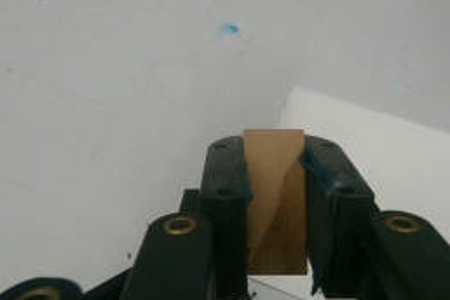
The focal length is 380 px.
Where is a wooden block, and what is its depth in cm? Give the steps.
Location: (272, 145)
Endpoints: (274, 129), (276, 274)
Span in pixels = sqrt((276 - 274)^2 + (274 - 129)^2) = 145 px
True span: about 4.0 cm
Distance = focal length * true span / span in pixels = 380 * 4.0 / 145 = 10.5 cm
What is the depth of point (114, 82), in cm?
22.2
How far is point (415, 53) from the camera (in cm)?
21.0
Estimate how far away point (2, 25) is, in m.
0.24
